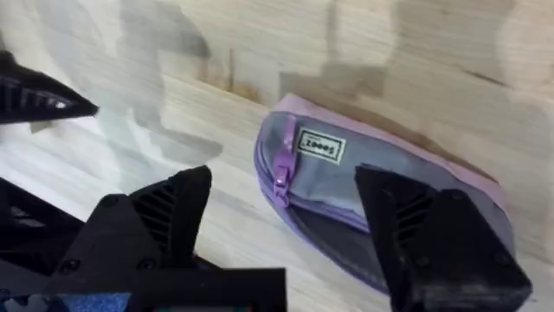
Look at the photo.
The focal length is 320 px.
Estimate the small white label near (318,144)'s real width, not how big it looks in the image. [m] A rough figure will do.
Roughly 0.02 metres.
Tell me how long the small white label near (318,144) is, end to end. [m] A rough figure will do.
Roughly 0.04 metres.
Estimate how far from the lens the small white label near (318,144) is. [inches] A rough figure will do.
Roughly 10 inches.
